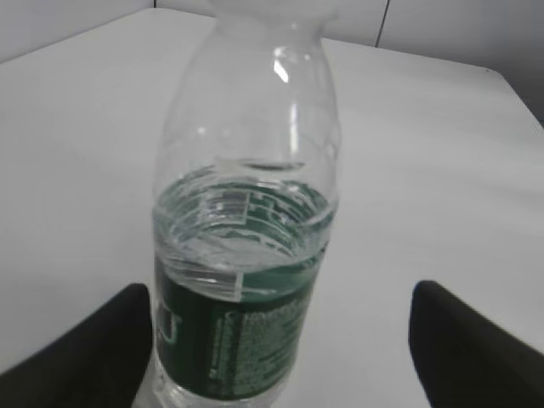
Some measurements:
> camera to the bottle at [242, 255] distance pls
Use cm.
The bottle at [242, 255] sits about 12.4 centimeters away.
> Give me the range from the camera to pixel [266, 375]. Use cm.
The camera is 15.3 centimeters from pixel [266, 375].
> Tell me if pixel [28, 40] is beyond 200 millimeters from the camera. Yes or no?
Yes
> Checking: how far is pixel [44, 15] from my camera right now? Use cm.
Looks like 49.9 centimeters.
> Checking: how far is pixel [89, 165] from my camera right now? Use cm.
I'd say 31.0 centimeters.
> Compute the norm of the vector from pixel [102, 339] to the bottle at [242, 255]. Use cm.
It's about 4.9 centimeters.
